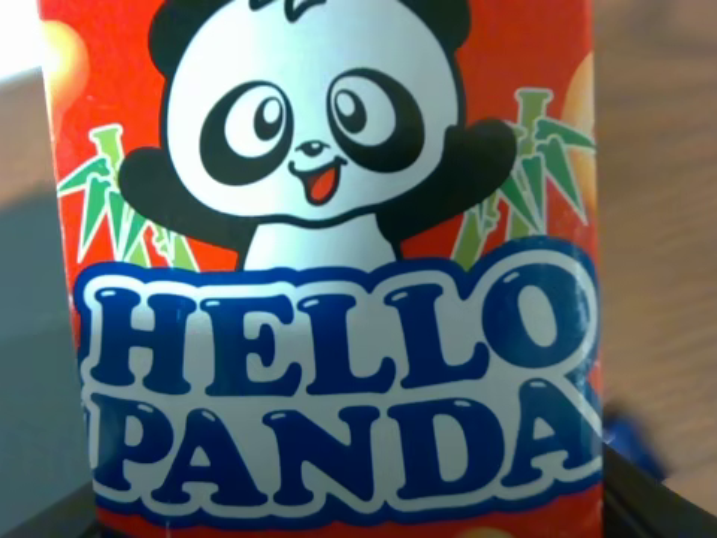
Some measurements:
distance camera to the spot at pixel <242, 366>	0.058 m
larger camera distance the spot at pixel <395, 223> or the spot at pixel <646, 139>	the spot at pixel <646, 139>
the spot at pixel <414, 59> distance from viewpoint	0.056 m
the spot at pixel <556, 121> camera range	0.057 m
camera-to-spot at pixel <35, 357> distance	0.272 m
